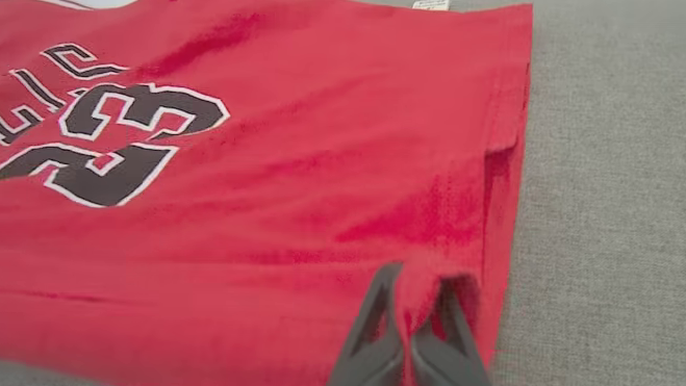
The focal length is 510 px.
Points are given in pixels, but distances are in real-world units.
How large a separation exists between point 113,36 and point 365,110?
0.193 m

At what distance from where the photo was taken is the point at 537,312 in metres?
0.175

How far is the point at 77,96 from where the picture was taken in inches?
12.38

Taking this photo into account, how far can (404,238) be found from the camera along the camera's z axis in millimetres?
193

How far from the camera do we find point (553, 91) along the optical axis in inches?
10.68

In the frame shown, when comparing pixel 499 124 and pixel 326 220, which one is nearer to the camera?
pixel 326 220

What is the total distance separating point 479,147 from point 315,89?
9.7cm

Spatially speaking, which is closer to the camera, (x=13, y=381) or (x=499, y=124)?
(x=13, y=381)

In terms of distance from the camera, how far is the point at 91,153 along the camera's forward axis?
0.887ft

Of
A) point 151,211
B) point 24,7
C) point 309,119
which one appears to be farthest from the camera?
point 24,7

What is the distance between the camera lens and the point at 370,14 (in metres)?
0.344

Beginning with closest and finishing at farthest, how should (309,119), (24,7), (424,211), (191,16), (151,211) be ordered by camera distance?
1. (424,211)
2. (151,211)
3. (309,119)
4. (191,16)
5. (24,7)

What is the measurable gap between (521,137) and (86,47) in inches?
10.94

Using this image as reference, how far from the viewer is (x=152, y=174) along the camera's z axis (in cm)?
25.0

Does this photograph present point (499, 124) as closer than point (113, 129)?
Yes

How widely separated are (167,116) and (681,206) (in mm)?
251

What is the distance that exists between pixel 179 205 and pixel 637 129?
21.6 centimetres

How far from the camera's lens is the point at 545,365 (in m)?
0.161

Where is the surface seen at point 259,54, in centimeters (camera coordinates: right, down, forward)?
(-4.7, -7.9, 32.3)

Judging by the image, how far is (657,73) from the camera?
27.5 centimetres

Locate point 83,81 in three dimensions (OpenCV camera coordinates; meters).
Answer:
(-0.146, -0.062, 0.328)

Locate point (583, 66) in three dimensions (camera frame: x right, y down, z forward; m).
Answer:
(0.138, -0.074, 0.288)

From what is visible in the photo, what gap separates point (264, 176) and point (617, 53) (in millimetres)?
220
